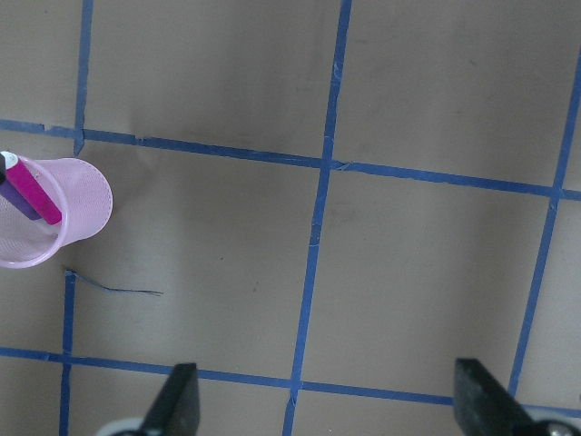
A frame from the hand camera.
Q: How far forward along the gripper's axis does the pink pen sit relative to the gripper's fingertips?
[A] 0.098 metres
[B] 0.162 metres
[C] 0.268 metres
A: B
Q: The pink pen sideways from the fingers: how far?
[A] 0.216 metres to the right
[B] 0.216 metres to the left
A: B
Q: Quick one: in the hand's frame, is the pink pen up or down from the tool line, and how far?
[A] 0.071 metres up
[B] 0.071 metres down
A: A
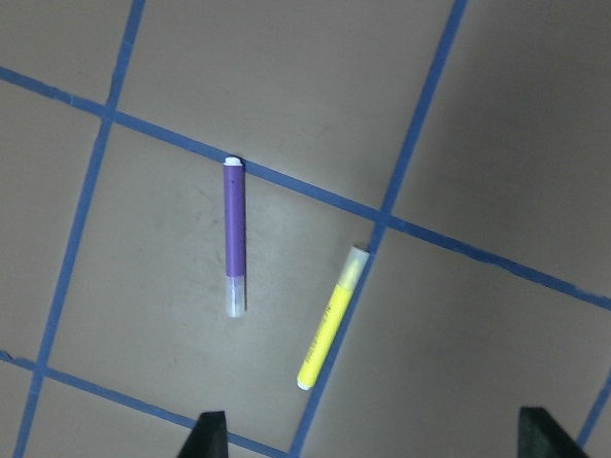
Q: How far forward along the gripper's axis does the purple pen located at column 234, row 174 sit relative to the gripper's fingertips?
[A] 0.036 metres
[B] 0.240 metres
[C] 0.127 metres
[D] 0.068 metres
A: B
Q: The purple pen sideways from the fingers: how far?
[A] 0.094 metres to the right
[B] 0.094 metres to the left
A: B
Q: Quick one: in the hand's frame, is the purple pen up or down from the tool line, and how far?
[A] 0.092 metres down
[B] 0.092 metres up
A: B
